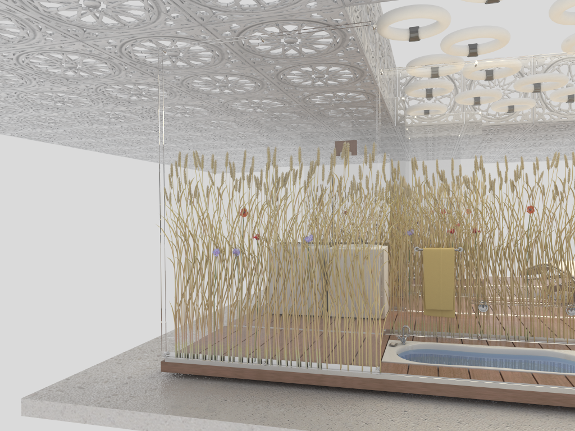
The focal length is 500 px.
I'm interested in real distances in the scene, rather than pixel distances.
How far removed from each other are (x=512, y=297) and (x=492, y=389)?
1347 millimetres

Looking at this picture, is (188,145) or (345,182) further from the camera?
(188,145)

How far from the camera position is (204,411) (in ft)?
11.3

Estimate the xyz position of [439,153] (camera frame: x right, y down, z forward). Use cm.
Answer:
(144, -59, 473)

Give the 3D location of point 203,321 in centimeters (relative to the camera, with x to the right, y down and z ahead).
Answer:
(-68, 87, 405)

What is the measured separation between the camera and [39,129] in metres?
9.02

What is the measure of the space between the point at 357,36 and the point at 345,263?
1689 mm

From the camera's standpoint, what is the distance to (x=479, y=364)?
4036 millimetres

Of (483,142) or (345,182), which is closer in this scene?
(345,182)

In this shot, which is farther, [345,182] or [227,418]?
[345,182]

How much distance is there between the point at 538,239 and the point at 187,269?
3122 millimetres

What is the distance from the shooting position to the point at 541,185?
449 centimetres

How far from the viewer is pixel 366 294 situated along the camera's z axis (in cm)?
368

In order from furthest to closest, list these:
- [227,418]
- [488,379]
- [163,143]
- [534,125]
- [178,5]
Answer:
[534,125], [163,143], [178,5], [488,379], [227,418]

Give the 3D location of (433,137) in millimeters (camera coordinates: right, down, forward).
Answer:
(1389, -741, 4746)

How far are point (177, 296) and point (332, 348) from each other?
1348mm

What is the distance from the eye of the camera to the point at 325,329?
3772 millimetres

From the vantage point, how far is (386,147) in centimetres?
487

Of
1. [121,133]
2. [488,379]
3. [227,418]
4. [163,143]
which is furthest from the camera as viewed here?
[121,133]

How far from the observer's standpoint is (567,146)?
4425mm

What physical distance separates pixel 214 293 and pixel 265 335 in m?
0.53

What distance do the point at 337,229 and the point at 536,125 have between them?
2.22 m

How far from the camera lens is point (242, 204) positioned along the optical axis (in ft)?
13.0
